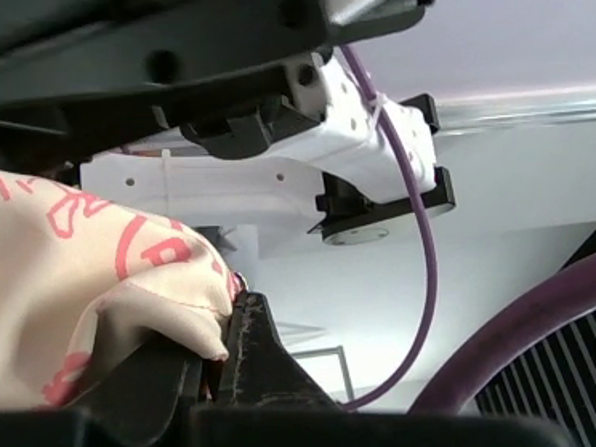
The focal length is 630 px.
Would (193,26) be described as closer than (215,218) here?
Yes

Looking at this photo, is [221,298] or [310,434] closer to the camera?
[310,434]

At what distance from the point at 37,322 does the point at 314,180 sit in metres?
0.423

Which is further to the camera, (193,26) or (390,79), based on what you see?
(390,79)

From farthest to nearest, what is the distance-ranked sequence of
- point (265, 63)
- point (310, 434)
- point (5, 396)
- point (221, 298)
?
point (265, 63) → point (221, 298) → point (5, 396) → point (310, 434)

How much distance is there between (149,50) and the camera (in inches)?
5.43

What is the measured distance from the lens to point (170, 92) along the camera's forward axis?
17.7 cm

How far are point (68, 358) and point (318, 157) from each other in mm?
319

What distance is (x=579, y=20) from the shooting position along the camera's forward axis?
0.844m

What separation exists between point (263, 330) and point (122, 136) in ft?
0.298

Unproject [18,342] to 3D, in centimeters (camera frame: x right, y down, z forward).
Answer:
(-4.4, 1.9, 9.6)

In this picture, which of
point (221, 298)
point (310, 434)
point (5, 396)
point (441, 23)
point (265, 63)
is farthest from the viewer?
point (441, 23)

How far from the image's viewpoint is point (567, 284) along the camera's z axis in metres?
0.096

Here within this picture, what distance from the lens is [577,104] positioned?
3.154ft

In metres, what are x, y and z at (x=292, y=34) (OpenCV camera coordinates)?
(-0.001, -0.045, 0.149)

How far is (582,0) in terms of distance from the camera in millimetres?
817

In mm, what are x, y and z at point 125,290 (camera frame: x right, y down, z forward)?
(-27, 11, 97)

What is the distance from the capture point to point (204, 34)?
142mm

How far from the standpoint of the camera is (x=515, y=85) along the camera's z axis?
3.078 feet

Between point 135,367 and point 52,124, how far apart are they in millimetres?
97

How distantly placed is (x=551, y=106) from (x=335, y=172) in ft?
2.097

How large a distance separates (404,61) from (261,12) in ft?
2.459

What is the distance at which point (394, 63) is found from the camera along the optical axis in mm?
860
